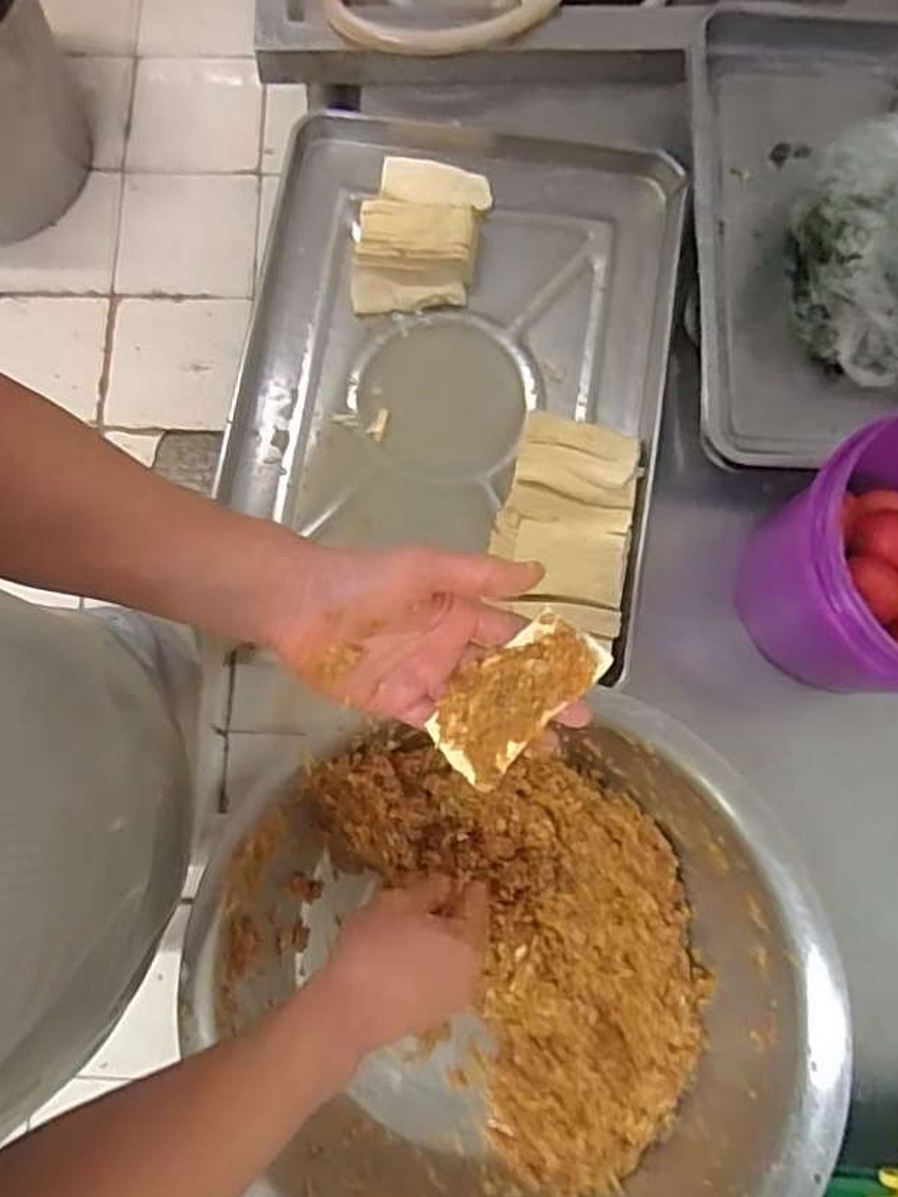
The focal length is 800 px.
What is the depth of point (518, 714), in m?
0.452
